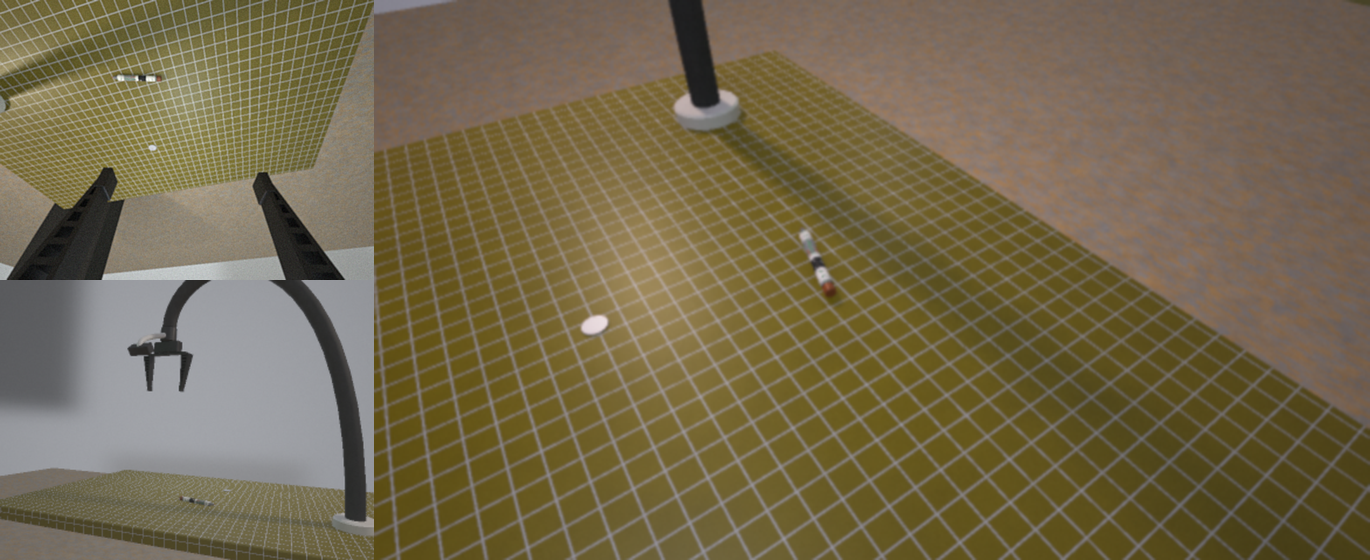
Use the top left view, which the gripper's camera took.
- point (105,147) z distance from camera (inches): 20
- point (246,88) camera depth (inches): 16
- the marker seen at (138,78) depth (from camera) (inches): 14
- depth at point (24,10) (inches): 12
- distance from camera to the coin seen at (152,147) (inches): 20
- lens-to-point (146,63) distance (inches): 14
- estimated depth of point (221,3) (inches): 12
